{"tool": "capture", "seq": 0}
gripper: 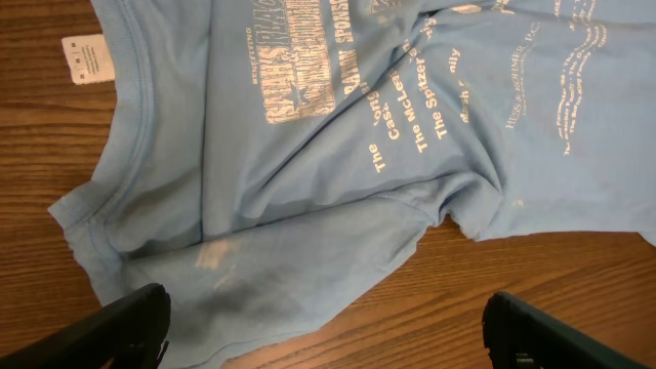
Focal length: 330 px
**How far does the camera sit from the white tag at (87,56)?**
19.4 cm.

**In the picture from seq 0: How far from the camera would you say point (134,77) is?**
20.2 cm.

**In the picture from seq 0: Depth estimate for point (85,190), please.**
20.1 cm.

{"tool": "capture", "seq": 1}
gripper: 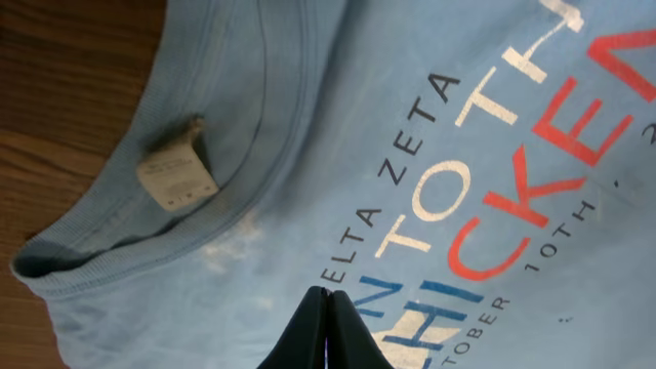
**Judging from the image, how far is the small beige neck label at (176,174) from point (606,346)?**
39.3 cm.

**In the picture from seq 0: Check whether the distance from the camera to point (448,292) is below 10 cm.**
No.

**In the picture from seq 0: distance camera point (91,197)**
20.1 cm.

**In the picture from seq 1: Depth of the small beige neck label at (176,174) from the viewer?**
14.9 cm.

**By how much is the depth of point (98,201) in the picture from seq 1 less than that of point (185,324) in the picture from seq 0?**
5.7 cm.

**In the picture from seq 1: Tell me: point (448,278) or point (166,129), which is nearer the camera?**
Point (166,129).

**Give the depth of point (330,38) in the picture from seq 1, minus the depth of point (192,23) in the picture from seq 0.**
-7.0 cm.

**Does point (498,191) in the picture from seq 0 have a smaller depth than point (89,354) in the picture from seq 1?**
No.

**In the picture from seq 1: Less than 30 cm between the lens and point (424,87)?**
Yes.

